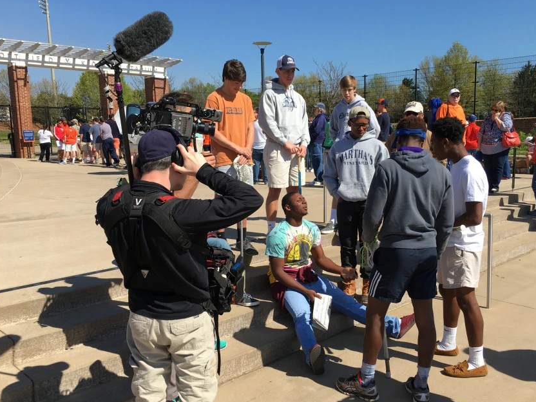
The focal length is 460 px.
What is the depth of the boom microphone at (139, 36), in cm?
255.9
